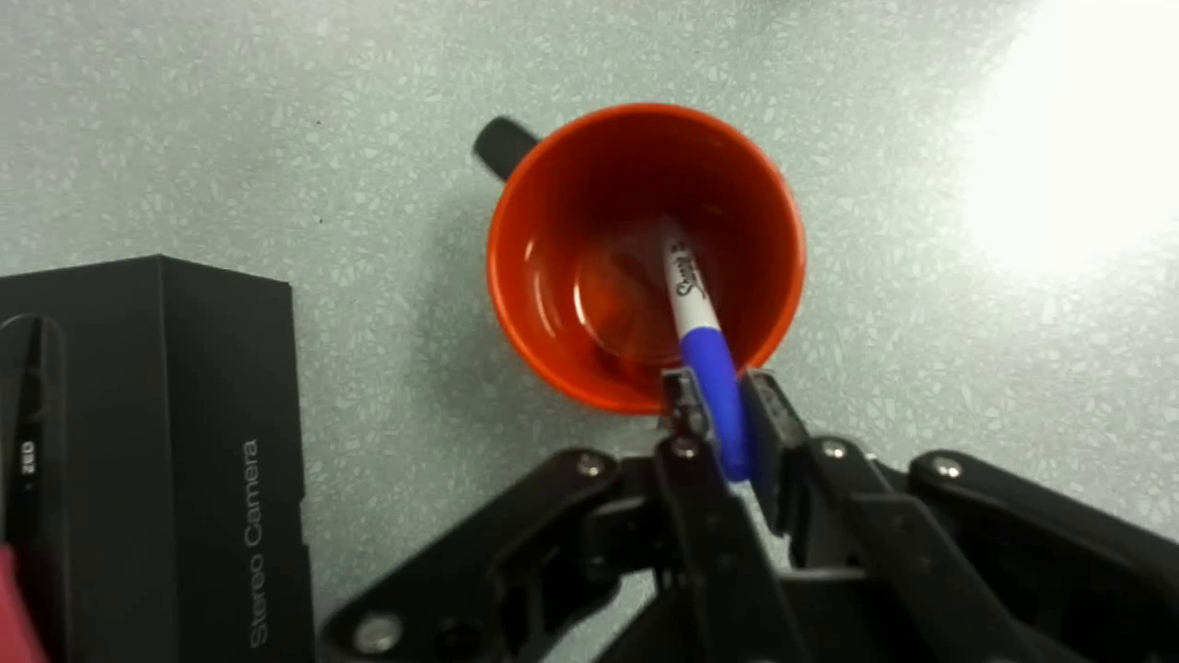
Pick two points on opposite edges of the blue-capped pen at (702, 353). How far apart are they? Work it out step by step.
Physical span ≈ 1.2 cm
Opposite edges: (683, 361), (727, 345)
Span in the image = √((727 - 683)² + (361 - 345)²) = 47 px
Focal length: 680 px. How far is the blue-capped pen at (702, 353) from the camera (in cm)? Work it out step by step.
Distance = focal length · physical span / span in the image = 680 · 1.2 / 47 = 17.4 cm
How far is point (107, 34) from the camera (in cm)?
31.2
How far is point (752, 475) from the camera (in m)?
0.157
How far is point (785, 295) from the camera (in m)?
0.182
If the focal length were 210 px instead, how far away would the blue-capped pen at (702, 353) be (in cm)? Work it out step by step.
Distance = focal length · physical span / span in the image = 210 · 1.2 / 47 = 5.4 cm
